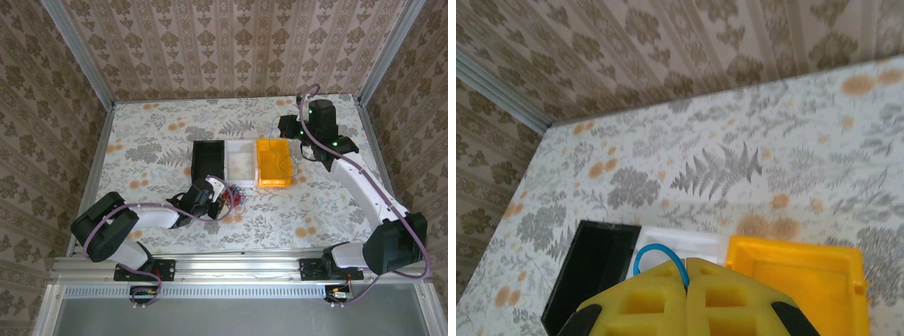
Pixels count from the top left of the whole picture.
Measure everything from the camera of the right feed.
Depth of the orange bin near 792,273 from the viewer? It's 31.5 centimetres away.
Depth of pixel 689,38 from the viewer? It's 46.7 centimetres away.
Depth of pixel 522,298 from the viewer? It's 50.2 centimetres away.
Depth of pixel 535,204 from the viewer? It's 63.3 centimetres away.
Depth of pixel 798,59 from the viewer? It's 44.9 centimetres away.
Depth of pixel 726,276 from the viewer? It's 7.6 centimetres away.
